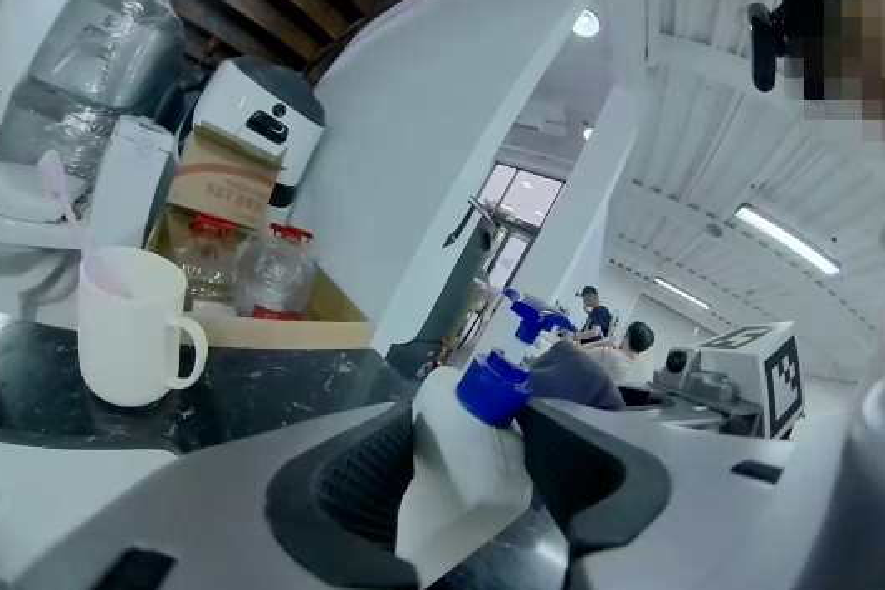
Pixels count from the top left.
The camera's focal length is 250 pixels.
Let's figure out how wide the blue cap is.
27 millimetres
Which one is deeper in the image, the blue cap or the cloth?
The cloth
